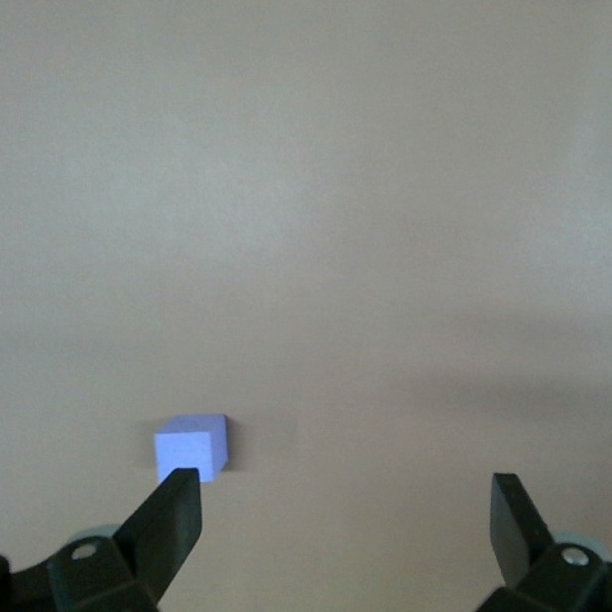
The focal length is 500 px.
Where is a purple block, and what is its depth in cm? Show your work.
Position in the image: (191, 449)
Edges: (154, 448), (227, 448)
Apparent size = 227 − 154 = 73 px
Real size ≈ 8.3 cm
Distance from the camera = focal length × real size ÷ apparent size = 500 × 8.3 ÷ 73 = 56.8 cm
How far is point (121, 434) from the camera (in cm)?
60.4
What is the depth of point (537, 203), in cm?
57.9
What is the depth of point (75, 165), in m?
0.566
